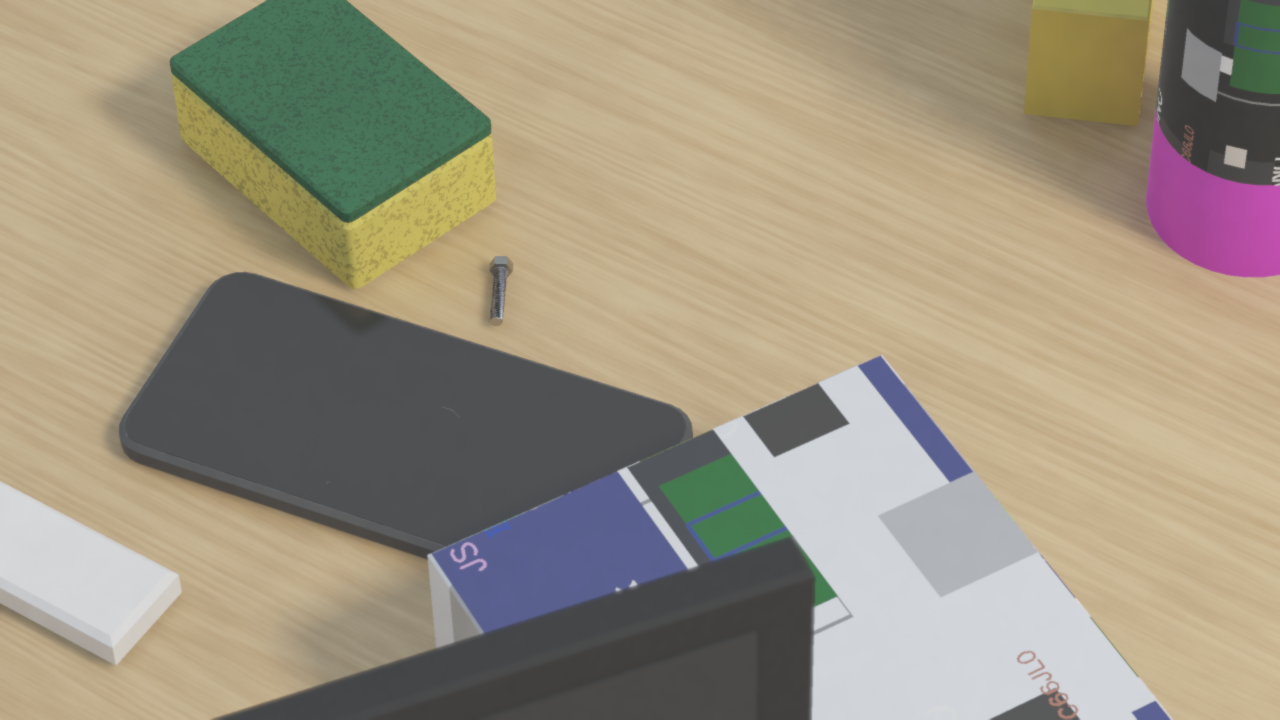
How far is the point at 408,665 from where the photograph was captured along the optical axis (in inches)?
21.92

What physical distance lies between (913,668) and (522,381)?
0.186m

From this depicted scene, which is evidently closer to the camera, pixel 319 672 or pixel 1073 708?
pixel 1073 708

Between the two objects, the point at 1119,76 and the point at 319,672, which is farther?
the point at 1119,76

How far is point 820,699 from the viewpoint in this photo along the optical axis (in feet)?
3.372

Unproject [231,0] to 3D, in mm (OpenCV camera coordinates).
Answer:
(-130, -115, 1287)

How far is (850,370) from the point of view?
43.31 inches

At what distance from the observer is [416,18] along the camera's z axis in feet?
4.201

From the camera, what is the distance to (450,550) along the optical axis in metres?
1.062

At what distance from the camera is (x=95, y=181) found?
123.6 cm

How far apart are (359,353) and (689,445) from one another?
136 mm

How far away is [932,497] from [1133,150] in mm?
208

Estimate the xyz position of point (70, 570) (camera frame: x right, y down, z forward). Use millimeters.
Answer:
(-158, 59, 1122)

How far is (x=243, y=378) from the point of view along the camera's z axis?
1.172 m

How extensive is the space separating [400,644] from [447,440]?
6.8 cm

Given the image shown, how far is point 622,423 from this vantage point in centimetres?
115.8

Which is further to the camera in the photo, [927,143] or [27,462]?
[927,143]

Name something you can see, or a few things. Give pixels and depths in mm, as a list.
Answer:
- bolt [499, 287]: 1198 mm
